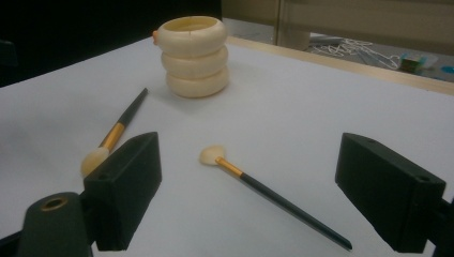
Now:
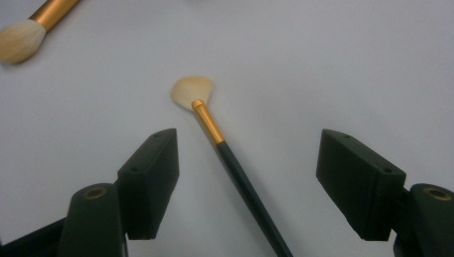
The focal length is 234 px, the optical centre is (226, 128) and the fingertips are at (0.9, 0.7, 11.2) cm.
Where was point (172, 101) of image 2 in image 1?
[201, 163]
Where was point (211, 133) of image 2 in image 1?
[233, 171]
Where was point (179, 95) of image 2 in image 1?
[205, 158]
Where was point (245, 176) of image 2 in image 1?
[269, 189]
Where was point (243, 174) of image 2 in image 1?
[266, 188]
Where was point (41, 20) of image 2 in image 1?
[105, 145]
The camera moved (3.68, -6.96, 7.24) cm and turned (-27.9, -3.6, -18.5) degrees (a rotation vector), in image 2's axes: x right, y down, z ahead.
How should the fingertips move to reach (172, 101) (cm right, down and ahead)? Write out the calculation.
In image 1: (201, 163)
Lens distortion: small
Corrected for the turn = (201, 163) rotated by (27.9, 3.6, 18.5) degrees = (224, 40)
Parallax in y = 40 - 101 = -61 px
Pixels from centre = 40 - 128 = -88 px
Depth = (focal length × move down - pixels from centre × move ahead) / parallax = (234 × (-6.96) - (-88) × 7.24) / (-61) = (-1628.64 - (-637.12)) / (-61) = -991.52 / (-61) = 16.3 cm
Right of the camera = (x - centre x) × depth / focal length = (172 - 226) × 16.3 / 234 = -3.8 cm
Down from the camera = (y - centre y) × depth / focal length = (101 - 128) × 16.3 / 234 = -1.9 cm
From the fingertips = (right, down, depth) - fingertips = (-3.8, -1.9, 16.3) - (0.9, 0.7, 11.2) = (-4.7, -2.6, 5.1) cm
Between the fingers? no
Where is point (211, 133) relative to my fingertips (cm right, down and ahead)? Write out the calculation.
In image 1: (233, 171)
Lens distortion: small
Corrected for the turn = (233, 171) rotated by (27.9, 3.6, 18.5) degrees = (253, 59)
Parallax in y = 59 - 133 = -74 px
Pixels from centre = 59 - 128 = -69 px
Depth = (focal length × move down - pixels from centre × move ahead) / parallax = (234 × (-6.96) - (-69) × 7.24) / (-74) = (-1628.64 - (-499.56)) / (-74) = -1129.08 / (-74) = 15.3 cm
Right of the camera = (x - centre x) × depth / focal length = (211 - 226) × 15.3 / 234 = -1.0 cm
Down from the camera = (y - centre y) × depth / focal length = (133 - 128) × 15.3 / 234 = 0.3 cm
From the fingertips = (right, down, depth) - fingertips = (-1.0, 0.3, 15.3) - (0.9, 0.7, 11.2) = (-1.9, -0.4, 4.1) cm
Between the fingers? no
